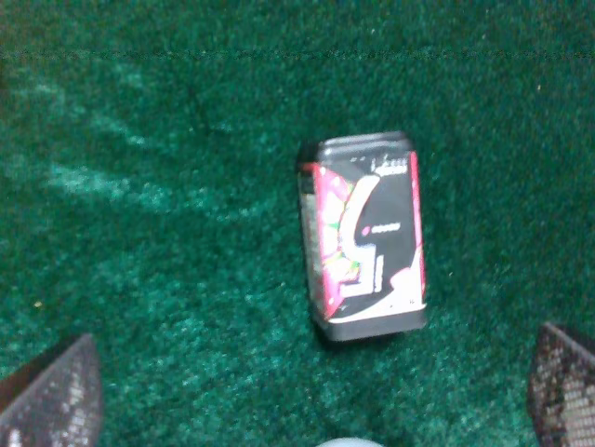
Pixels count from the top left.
Determine whether point column 580, row 41 or point column 133, row 187 is closer to the camera. -> Point column 133, row 187, it seems.
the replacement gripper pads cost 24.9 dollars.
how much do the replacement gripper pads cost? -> they cost 24.9 dollars.
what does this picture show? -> a small black box-like item with pink and white graphics sits on a dark green fuzzy surface, with gripper fingertips at the bottom corners.
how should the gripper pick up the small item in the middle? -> grip it gently by its long sides
How far does point column 78, row 74 sit from the box at pixel column 367, row 237? In centimetres, please. -> It comes to 13 cm.
please estimate depth for the box at pixel column 367, row 237
In centimetres, please. -> Looks like 22 cm.
Need depth of point column 424, row 42 from the camera. In centimetres, please. -> It's 26 cm away.
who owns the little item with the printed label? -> can't tell from the photo
